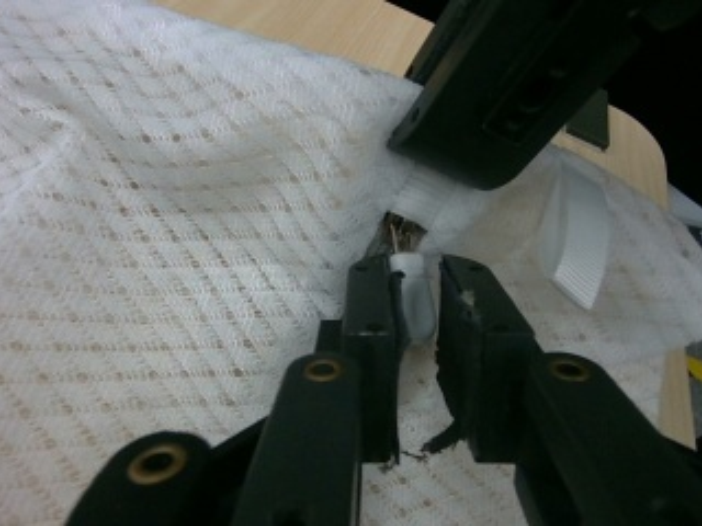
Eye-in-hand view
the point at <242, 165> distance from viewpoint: 13.3 cm
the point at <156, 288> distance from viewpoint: 13.3 cm
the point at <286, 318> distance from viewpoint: 12.9 cm
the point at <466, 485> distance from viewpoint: 12.4 cm
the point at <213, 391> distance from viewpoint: 12.5 cm
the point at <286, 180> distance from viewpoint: 13.3 cm
